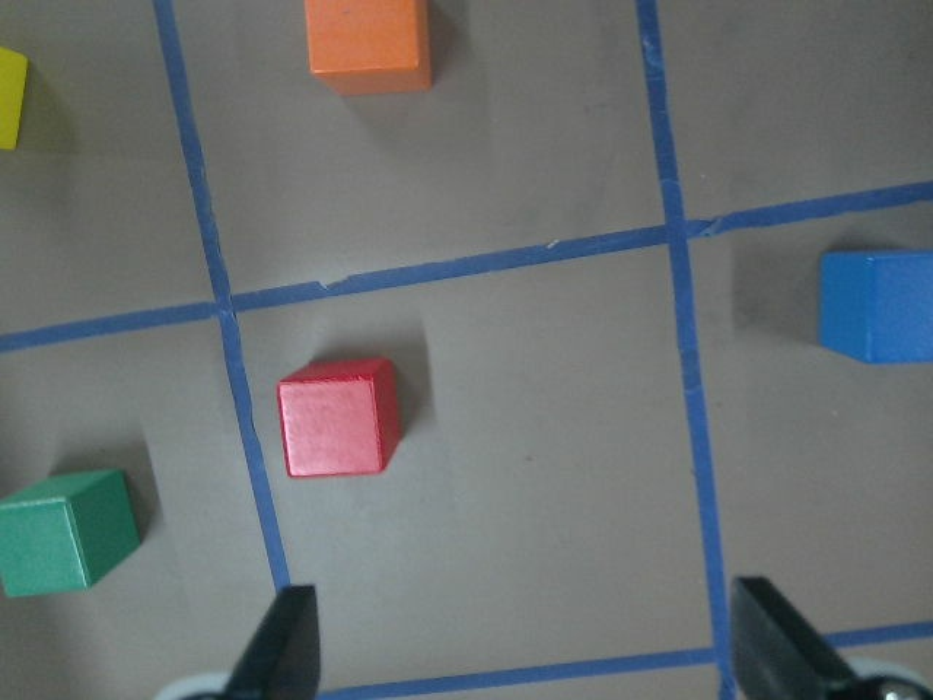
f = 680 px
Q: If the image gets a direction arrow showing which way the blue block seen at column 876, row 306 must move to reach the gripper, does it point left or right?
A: left
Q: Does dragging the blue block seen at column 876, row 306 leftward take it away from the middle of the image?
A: no
